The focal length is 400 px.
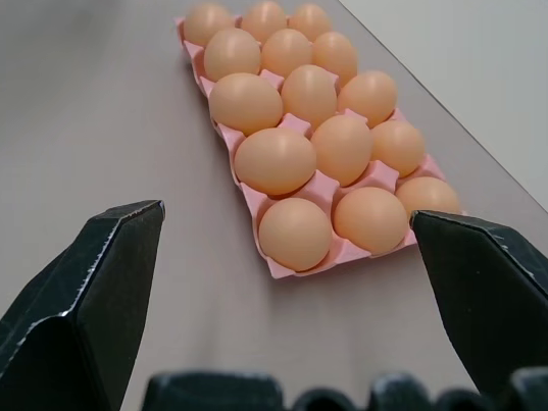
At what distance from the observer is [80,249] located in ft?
0.217

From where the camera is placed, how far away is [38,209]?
0.222 meters

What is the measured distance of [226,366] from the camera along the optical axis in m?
0.191

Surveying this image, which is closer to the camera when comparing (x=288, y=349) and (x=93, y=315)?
(x=93, y=315)

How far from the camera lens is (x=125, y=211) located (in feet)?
0.271

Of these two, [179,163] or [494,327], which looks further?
[179,163]

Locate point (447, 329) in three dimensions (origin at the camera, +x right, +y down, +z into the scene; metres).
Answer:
(0.038, 0.027, 0.089)

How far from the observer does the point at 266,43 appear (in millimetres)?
303

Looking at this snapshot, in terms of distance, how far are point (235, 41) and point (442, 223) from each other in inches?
9.18

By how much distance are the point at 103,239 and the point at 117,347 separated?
1.9cm

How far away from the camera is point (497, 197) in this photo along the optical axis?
12.36 inches

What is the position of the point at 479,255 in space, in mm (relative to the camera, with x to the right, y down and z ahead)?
(38, 9, 76)

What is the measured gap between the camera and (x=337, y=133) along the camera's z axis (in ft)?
0.811

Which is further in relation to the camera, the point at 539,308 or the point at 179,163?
the point at 179,163

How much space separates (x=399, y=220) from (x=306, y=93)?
10.6 centimetres

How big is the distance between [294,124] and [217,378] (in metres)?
0.224

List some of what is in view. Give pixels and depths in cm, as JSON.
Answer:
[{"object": "carton", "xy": [279, 265], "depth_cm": 20.3}]

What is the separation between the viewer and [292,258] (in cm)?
20.2
